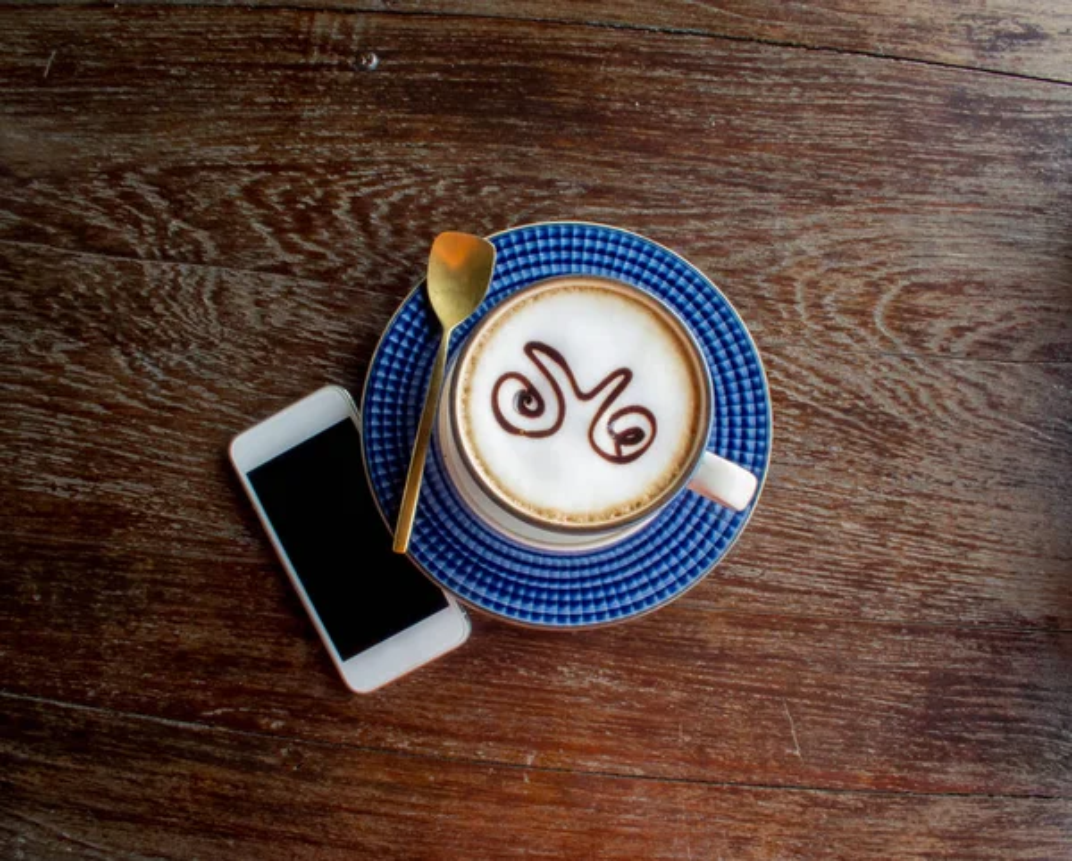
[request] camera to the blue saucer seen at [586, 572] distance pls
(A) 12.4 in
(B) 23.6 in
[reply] B
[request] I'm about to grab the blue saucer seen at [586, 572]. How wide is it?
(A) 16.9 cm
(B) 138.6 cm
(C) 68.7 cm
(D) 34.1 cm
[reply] A
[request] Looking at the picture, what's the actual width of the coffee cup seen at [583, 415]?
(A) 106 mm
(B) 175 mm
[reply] A
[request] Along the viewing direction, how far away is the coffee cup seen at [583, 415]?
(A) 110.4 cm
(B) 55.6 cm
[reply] B
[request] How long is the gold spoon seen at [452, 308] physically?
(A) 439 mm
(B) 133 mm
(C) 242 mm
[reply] B
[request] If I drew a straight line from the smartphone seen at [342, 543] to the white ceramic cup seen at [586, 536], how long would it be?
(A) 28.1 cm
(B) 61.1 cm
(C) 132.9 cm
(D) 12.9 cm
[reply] D
